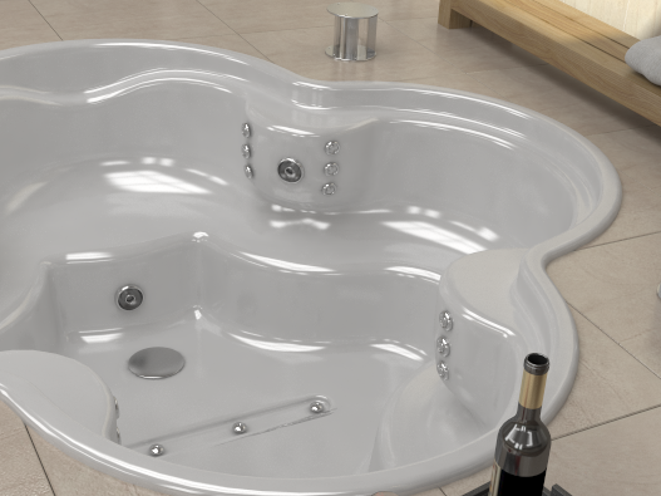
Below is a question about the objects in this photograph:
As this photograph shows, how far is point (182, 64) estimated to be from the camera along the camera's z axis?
323 cm

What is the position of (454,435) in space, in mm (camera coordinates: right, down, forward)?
(260, 392, 2314)

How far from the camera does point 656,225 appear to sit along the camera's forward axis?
7.89 ft

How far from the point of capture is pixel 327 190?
2982 millimetres

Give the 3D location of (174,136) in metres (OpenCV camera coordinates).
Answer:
(-0.45, -0.32, 3.28)

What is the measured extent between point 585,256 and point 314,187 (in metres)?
0.93

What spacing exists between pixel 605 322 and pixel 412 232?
1.12m

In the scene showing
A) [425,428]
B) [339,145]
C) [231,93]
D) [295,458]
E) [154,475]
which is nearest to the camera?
[154,475]

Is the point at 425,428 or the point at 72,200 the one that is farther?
the point at 72,200

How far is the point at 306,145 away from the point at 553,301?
1.05 meters

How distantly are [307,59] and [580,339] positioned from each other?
60.0 inches

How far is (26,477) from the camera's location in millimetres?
1606

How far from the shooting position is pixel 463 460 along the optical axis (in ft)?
5.38

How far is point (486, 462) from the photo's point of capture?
165cm

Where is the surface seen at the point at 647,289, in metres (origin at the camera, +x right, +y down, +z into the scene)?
(0.63, 0.08, 2.15)

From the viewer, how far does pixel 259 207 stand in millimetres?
3164

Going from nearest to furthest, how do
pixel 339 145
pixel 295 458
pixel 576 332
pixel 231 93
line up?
pixel 576 332 → pixel 295 458 → pixel 339 145 → pixel 231 93

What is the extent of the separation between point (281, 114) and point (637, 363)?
4.49 ft

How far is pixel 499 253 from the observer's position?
2.36 m

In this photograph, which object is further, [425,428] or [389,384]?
[389,384]

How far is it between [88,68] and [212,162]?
428 mm

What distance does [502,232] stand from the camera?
9.84 ft

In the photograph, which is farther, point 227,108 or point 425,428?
point 227,108
